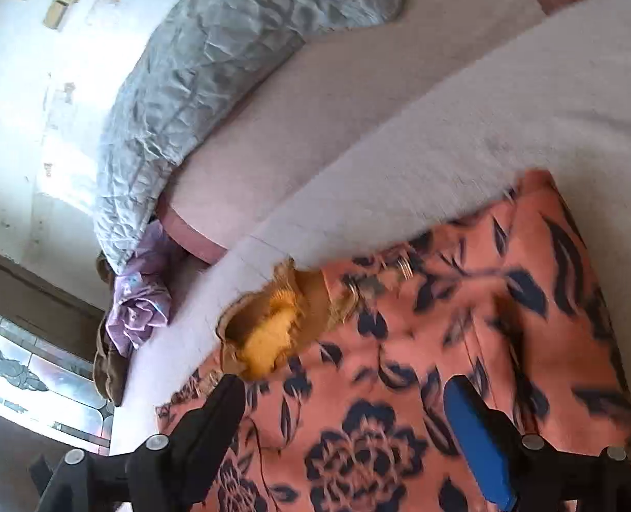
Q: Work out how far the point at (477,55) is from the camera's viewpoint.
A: 28.3 cm
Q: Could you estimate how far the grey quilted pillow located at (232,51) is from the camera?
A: 28.6 cm
